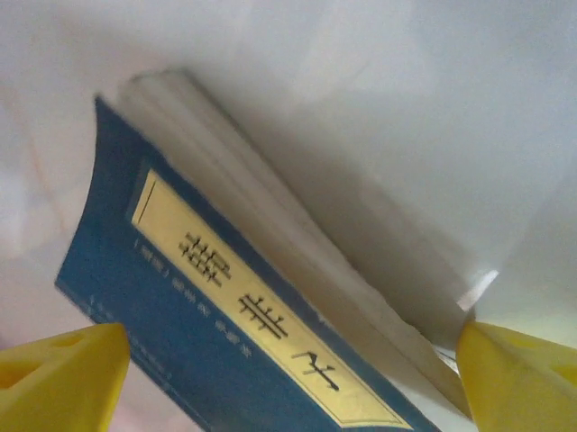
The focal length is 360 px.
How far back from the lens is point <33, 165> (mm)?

136 mm

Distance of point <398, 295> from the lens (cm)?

9.3 cm

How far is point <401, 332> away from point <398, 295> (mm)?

10 mm

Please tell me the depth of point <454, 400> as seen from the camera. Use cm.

8.7 cm

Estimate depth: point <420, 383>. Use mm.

86 mm

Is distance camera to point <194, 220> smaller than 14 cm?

yes

